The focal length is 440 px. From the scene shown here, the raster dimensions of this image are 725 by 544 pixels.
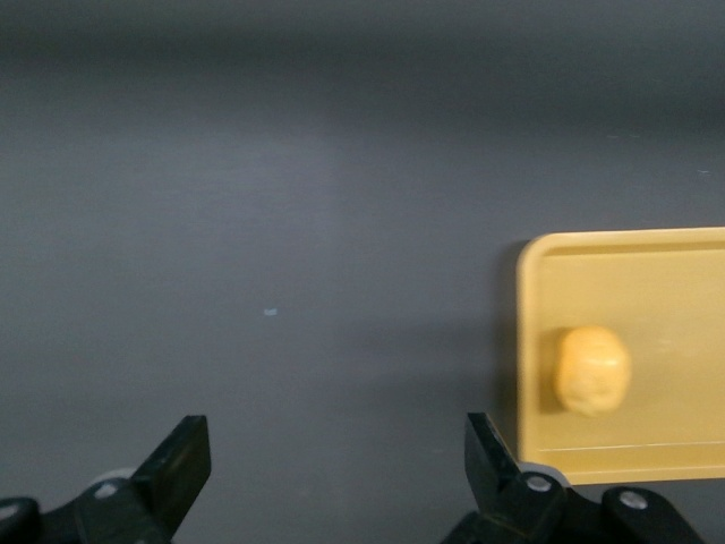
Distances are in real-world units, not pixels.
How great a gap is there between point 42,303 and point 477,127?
0.49m

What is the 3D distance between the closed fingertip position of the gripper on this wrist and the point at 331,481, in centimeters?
35.8

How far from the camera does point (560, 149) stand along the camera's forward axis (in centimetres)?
45.9

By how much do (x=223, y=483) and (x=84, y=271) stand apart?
0.892ft

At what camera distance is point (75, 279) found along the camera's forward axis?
0.46 metres

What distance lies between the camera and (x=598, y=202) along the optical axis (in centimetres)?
46.4

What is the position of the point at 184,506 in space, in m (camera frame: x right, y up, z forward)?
(-0.055, -0.069, 0.131)

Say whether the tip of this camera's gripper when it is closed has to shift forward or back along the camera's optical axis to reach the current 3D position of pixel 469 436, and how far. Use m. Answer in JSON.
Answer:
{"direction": "back", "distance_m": 0.019}

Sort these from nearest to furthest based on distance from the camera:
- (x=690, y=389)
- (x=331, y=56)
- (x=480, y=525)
(x=480, y=525) < (x=331, y=56) < (x=690, y=389)

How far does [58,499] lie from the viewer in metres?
0.48

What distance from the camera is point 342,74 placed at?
1.470ft

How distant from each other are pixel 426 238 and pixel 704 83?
0.33 metres

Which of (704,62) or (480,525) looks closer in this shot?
(480,525)

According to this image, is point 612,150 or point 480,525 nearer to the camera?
point 480,525

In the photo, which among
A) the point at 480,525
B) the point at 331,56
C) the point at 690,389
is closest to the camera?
the point at 480,525

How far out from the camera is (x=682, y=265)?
0.47m

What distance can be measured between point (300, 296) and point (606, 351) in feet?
1.02

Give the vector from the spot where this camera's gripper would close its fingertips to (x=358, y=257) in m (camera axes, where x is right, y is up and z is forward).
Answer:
(0.002, 0.082, 0.299)

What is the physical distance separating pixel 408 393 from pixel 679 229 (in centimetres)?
32.9

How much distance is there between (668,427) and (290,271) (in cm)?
45.2

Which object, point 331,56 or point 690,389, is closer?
point 331,56

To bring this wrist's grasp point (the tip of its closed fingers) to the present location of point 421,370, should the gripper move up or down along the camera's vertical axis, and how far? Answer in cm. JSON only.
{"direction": "down", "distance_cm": 3.8}

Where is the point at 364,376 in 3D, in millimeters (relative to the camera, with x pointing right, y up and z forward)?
(-2, -108, 473)

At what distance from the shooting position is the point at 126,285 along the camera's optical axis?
460mm

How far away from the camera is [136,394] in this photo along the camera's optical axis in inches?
18.47

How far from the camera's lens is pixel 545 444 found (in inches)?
18.95

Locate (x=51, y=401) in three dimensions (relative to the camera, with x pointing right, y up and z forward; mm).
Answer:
(-338, -134, 467)
